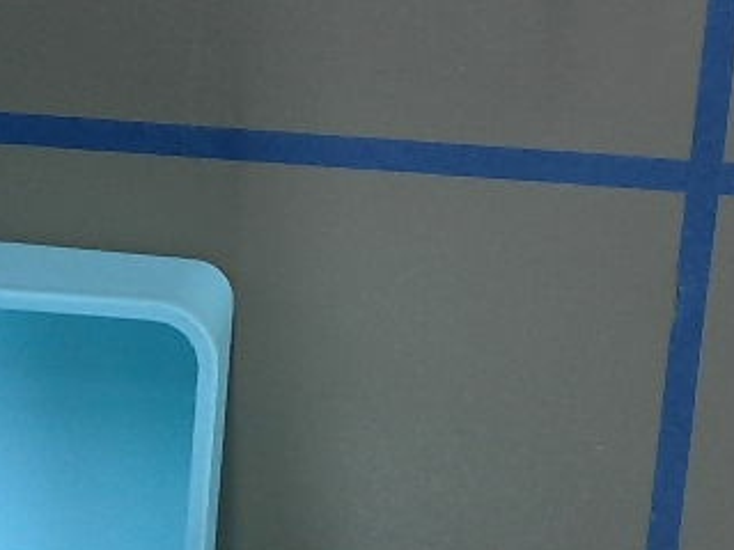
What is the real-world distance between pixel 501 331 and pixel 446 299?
2.1 cm

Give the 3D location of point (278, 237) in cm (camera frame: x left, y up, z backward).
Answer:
(2.8, 1.2, -33.8)

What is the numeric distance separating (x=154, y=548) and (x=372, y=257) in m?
0.12

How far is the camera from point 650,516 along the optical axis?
35.8cm

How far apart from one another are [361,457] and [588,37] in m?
0.15

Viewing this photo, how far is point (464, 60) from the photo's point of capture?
12.94 inches

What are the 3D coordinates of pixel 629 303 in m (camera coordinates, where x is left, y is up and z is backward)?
(-0.084, -0.009, -0.344)

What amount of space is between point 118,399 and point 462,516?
11.9 centimetres

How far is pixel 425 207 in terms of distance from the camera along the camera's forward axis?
13.28 inches

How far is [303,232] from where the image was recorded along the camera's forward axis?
1.110 feet

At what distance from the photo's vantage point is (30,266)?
29.5 cm

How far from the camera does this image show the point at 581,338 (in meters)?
0.35

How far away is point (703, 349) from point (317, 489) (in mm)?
133

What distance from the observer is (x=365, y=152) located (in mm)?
334

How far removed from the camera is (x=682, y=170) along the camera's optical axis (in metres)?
0.34

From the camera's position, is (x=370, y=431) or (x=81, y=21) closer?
(x=81, y=21)

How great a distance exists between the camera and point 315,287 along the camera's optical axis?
342 mm

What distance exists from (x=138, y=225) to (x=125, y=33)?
0.06 meters

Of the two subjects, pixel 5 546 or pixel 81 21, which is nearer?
pixel 81 21

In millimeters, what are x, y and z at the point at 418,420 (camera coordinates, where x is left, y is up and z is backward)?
(-17, -47, -351)

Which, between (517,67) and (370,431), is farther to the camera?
(370,431)
